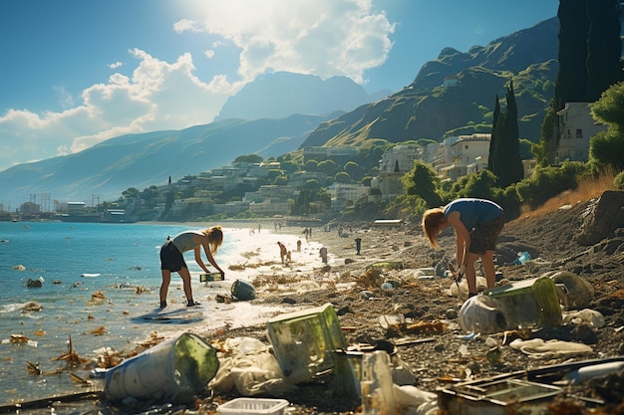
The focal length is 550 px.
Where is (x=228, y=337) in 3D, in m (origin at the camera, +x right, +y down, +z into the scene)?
(-1.32, 2.07, 8.76)

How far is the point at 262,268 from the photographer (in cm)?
3147

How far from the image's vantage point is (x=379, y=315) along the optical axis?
10.0 m

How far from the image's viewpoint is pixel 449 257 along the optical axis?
19453mm

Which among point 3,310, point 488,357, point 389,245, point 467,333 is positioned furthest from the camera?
point 389,245

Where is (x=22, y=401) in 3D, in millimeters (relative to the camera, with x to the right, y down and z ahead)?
(-3361, 2256, 6426)

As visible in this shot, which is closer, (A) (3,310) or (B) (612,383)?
(B) (612,383)

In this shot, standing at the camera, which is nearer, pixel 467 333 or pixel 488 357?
pixel 488 357

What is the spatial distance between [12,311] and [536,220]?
22730mm

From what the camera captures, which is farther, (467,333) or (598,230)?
(598,230)

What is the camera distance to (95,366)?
808cm

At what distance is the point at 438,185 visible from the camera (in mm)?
64438

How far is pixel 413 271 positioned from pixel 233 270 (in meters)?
13.2

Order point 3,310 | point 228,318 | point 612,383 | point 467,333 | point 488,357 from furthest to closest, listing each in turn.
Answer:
point 3,310 > point 228,318 > point 467,333 > point 488,357 > point 612,383

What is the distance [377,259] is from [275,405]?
1055 inches

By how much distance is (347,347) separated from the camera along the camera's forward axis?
6188 mm

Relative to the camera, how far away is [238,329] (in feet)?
33.9

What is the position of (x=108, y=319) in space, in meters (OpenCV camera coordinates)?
(-4.79, 2.65, 13.02)

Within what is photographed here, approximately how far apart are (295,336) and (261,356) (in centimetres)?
53

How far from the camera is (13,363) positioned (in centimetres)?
852

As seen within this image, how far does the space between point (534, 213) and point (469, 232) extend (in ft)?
81.8

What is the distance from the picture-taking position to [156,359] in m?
5.84

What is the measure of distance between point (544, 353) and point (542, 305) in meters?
1.25
